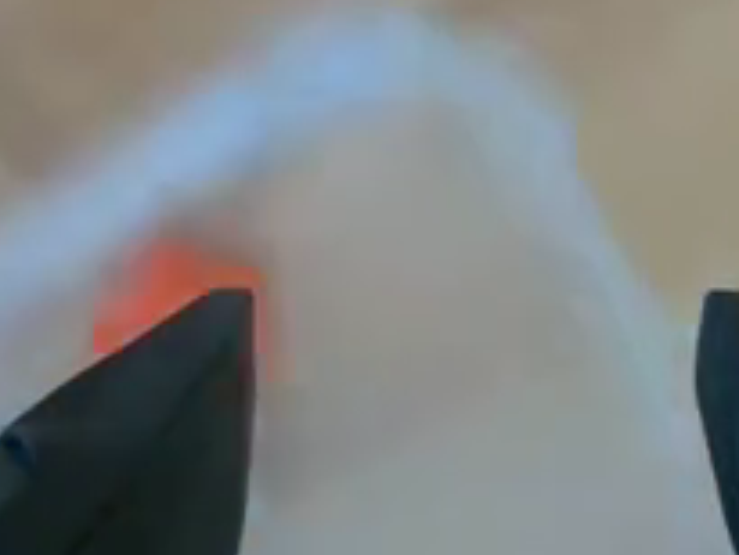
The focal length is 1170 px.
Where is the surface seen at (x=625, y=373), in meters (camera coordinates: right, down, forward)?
(0.062, 0.023, 0.285)

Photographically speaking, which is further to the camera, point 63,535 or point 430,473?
point 430,473

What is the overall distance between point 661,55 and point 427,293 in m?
0.075

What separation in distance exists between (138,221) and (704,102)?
0.128 metres

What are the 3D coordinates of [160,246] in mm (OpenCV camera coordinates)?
(-46, -7, 258)

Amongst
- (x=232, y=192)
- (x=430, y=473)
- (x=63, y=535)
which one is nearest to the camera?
(x=63, y=535)

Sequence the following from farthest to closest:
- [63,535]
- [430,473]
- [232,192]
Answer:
[430,473]
[232,192]
[63,535]

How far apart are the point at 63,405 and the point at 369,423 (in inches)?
8.05

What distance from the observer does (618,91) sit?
10.02 inches

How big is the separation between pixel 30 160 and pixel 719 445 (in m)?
0.181

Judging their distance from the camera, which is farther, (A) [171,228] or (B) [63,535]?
(A) [171,228]

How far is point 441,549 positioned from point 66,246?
0.121 m

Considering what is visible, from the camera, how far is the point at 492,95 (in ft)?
0.826

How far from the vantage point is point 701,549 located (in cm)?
31.1

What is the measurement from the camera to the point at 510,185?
0.261 m

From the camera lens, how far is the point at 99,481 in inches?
2.77

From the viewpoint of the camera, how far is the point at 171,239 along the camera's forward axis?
0.844 ft

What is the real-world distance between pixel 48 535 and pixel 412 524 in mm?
238

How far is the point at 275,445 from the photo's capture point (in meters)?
0.282

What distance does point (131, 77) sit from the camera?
241mm

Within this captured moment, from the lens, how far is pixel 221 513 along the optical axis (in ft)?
0.303

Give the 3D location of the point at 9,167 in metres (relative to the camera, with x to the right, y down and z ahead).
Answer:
(-0.076, -0.023, 0.247)
